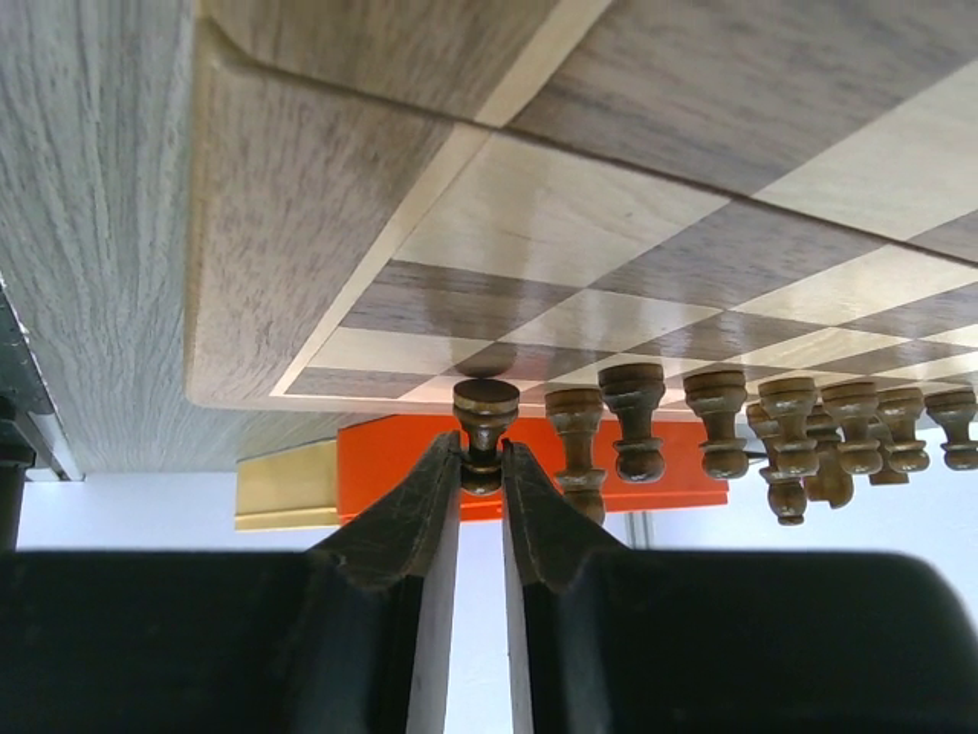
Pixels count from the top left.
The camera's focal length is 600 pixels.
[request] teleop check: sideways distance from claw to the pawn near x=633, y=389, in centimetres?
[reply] Roughly 3.6 centimetres to the right for the pawn near x=633, y=389.
